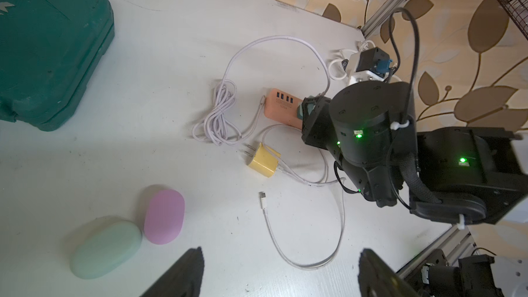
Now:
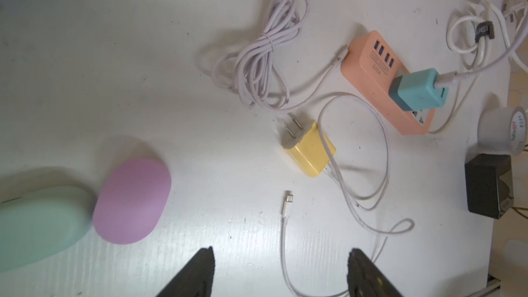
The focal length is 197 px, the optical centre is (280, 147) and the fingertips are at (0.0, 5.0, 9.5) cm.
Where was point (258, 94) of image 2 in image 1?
[222, 137]
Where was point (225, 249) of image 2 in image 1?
[230, 242]
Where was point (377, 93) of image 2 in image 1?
[291, 120]
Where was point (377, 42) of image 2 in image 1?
[278, 93]
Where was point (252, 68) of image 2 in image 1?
[214, 125]
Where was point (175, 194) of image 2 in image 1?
[188, 212]
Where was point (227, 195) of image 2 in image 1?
[221, 205]
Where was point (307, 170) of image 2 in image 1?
[266, 173]
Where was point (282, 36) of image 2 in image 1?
[225, 104]
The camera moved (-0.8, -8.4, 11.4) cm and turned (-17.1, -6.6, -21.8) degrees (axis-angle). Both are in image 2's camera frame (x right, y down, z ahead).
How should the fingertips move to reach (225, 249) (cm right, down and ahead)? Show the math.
In image 1: (230, 242)
Lens distortion: small
With the camera's turn undone = (230, 242) rotated by (17.1, 6.6, 21.8) degrees = (238, 159)
Parallax in y = 159 - 249 = -90 px
Pixels from centre = 159 - 147 = 12 px
Depth = (focal length * move down - pixels from centre * move ahead) / parallax = (197 * (-8.4) - 12 * 11.4) / (-90) = (-1654.8 - 136.8) / (-90) = -1791.6 / (-90) = 19.9 cm
Right of the camera ~ -5.6 cm
Down from the camera ~ 9.7 cm
From the fingertips = (right, down, depth) - fingertips = (-5.6, 9.7, 19.9) - (0.0, 5.0, 9.5) = (-5.6, 4.7, 10.4) cm
If I closed now, would that point be between the fingertips? no
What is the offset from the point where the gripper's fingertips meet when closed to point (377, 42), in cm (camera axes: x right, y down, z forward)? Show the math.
In image 1: (278, 93)
Lens distortion: small, but non-square pixels can throw off triangulation
Depth ~ 23.3 cm
Right of the camera ~ 11.5 cm
Down from the camera ~ -11.6 cm
From the fingertips = (right, down, depth) - fingertips = (11.5, -11.6, 23.3) - (0.0, 5.0, 9.5) = (11.5, -16.6, 13.8) cm
If I closed now, would that point be between the fingertips? no
